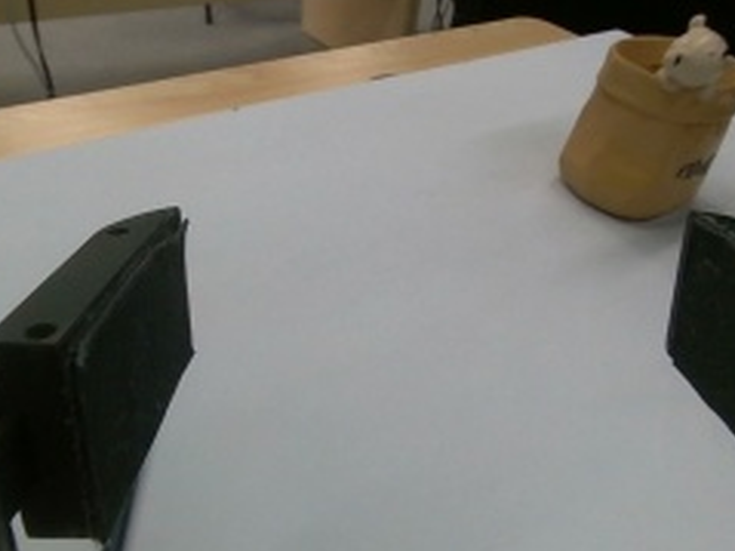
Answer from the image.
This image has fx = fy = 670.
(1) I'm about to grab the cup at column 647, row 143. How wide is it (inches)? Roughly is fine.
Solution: 3 in
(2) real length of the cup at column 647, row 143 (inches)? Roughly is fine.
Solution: 4 in
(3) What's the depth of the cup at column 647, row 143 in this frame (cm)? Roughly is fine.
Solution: 34 cm
